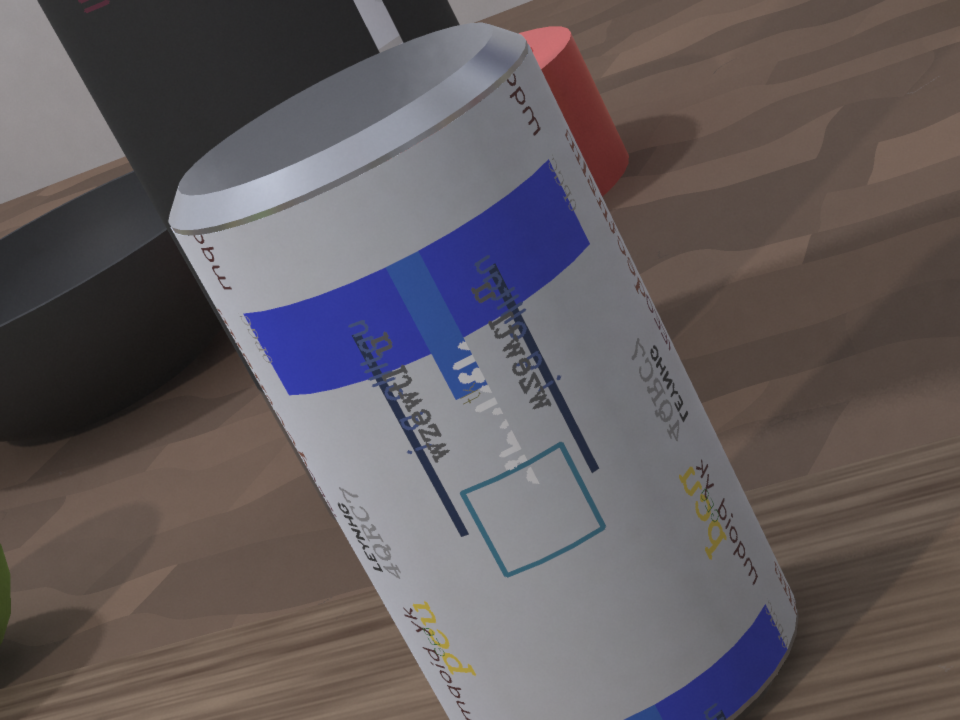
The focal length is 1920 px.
Of the surface at <809, 82> and the can at pixel <488, 390>, which lies nearer to the camera? can at pixel <488, 390>
please estimate depth for the surface at <151, 229>
Measure in mm. Number only. 769
What's the z-distance of the surface at <700, 366> from the camera? Measure in mm. Number only. 477
depth of the surface at <525, 509>
Measure in mm. Number only. 306
I need the actual distance from the surface at <525, 509> to the can at pixel <488, 390>, not the on-screen one. Measure in mm. Number only. 21
Say the depth of the surface at <486, 607>. Measure in mm. Number only. 314
Give me the range from the camera to the surface at <645, 654>. Measure in mm. Number only. 316
